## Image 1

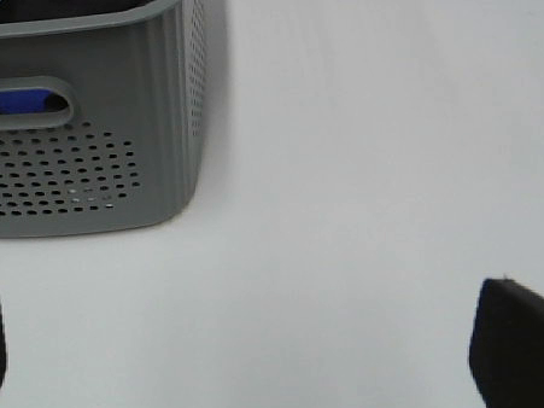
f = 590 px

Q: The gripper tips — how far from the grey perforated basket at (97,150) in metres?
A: About 0.262 metres.
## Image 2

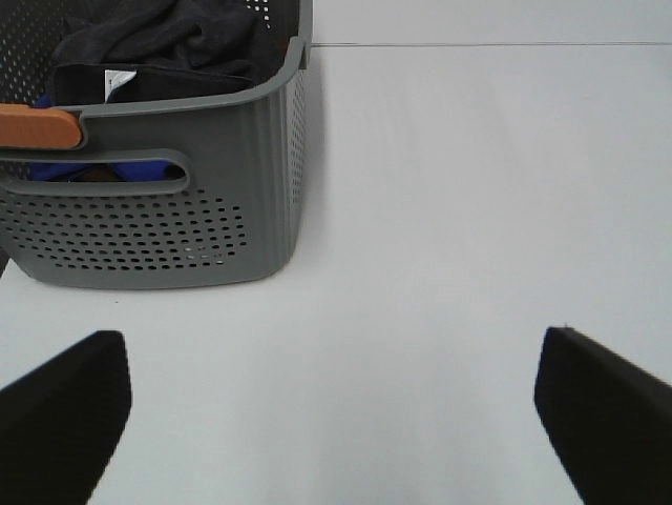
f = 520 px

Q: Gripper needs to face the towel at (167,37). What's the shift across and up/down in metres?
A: Slide 0.148 metres left and 0.067 metres up.
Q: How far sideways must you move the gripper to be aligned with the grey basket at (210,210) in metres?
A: My estimate is 0.083 metres left.
